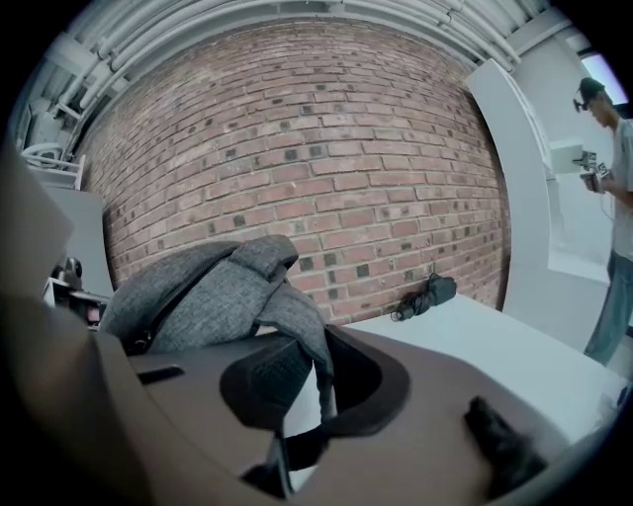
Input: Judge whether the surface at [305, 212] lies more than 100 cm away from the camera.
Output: No
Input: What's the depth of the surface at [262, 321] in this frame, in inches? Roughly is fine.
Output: 3 in
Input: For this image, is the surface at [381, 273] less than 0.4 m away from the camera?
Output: No
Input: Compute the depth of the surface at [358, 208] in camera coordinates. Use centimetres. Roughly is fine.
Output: 46 cm
